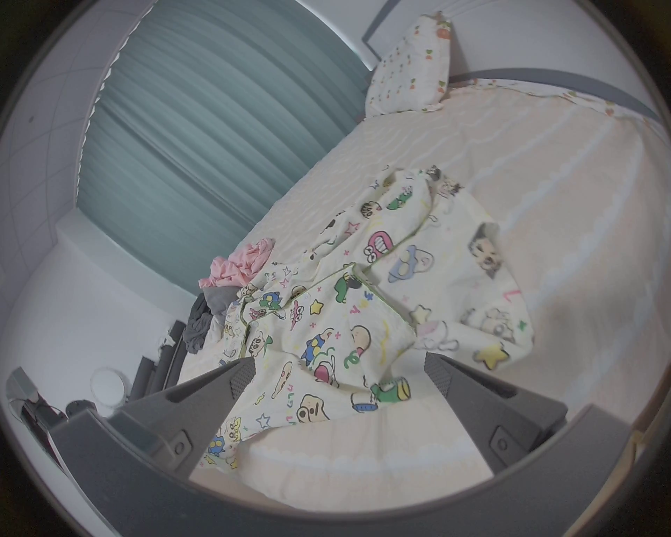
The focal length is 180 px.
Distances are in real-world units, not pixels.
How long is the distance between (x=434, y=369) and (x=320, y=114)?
1667 mm

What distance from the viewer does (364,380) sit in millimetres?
151

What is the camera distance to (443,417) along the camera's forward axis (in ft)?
0.32

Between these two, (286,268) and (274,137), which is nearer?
(286,268)

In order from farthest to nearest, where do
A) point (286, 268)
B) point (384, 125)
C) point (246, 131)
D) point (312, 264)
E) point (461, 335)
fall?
point (246, 131) > point (384, 125) > point (286, 268) > point (312, 264) > point (461, 335)

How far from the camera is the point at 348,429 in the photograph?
0.14m

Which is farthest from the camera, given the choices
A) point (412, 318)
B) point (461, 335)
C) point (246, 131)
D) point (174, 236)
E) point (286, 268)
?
point (174, 236)

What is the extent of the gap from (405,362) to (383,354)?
0.068ft

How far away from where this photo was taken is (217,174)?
132.9 centimetres

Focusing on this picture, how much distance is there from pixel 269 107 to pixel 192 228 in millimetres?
1409

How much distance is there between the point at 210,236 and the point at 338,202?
1.84 m

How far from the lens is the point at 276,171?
1414 millimetres

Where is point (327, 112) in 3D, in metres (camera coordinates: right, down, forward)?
(-0.060, -1.246, 1.160)

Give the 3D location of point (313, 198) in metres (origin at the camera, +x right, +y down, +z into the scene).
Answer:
(-0.078, -0.256, 0.633)

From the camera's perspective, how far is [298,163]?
1398 mm

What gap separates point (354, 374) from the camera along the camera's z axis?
0.529 feet

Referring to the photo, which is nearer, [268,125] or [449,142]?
[449,142]

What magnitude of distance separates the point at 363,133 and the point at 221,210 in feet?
4.91

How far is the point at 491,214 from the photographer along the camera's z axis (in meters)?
0.15

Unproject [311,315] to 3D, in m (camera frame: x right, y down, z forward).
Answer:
(-0.034, 0.069, 0.261)

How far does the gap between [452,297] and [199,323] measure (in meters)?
0.95

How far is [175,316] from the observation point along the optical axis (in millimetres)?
1879

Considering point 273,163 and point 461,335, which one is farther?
point 273,163
